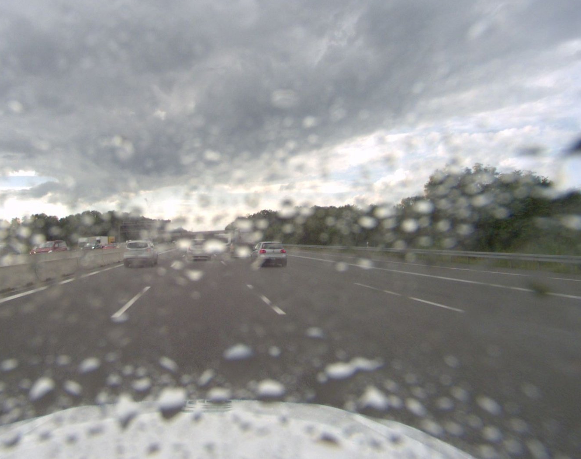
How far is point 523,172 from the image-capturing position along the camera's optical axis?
6203cm

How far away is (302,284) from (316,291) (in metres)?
1.90

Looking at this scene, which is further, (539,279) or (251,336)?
(539,279)

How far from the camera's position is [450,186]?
45.7 m

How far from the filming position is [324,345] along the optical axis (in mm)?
6406

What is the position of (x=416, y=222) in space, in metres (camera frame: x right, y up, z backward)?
(17.77, 1.02, -69.93)

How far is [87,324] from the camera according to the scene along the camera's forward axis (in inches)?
288

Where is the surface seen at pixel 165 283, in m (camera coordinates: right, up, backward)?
(-4.63, -1.97, -14.83)

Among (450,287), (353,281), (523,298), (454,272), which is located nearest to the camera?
(523,298)

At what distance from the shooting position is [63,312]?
329 inches

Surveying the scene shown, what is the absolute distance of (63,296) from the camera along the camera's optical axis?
11258mm

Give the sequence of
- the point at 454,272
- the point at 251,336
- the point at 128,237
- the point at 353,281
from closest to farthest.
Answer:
the point at 251,336 → the point at 353,281 → the point at 454,272 → the point at 128,237

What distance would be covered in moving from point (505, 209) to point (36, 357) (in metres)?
44.9

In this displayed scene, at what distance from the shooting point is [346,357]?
5.75m

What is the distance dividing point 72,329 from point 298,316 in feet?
14.3

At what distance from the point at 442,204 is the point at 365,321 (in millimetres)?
41468

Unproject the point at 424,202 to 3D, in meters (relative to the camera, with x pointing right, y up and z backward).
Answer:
(12.73, 2.65, -47.35)

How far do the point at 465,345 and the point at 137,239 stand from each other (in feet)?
64.7

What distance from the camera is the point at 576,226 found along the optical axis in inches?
1669

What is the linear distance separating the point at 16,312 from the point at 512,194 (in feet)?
150

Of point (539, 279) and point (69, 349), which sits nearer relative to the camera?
point (69, 349)

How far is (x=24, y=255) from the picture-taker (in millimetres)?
23500

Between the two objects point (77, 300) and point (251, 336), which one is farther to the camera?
point (77, 300)
